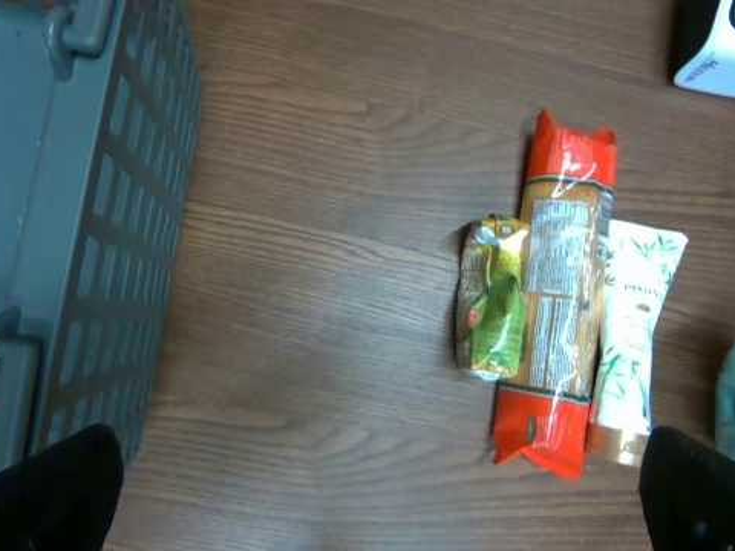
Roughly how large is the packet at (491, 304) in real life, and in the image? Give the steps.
True size: about 13.0 cm
Opposite edges: (490, 380), (493, 215)
Size in pixels = sqrt((493 - 490)^2 + (380 - 215)^2) = 165 px
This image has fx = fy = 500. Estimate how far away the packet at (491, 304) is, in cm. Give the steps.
Distance = focal length * true size / size in pixels = 500 * 13.0 / 165 = 39.4 cm
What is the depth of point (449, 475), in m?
0.430
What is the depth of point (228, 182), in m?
0.433
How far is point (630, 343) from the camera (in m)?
0.413
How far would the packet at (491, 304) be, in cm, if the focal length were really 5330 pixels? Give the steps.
Distance = focal length * true size / size in pixels = 5330 * 13.0 / 165 = 419.9 cm
